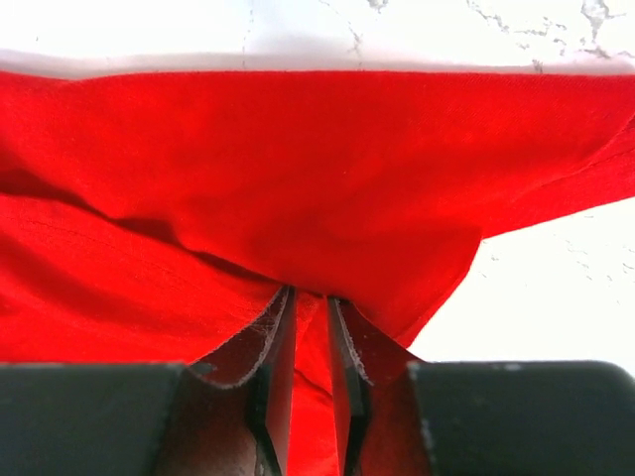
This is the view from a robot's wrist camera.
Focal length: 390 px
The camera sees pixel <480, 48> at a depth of 102 mm.
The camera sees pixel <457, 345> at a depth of 159 mm.
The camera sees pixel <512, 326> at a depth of 150 mm.
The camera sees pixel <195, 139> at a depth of 117 mm.
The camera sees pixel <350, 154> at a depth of 112 mm.
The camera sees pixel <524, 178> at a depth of 108 mm.
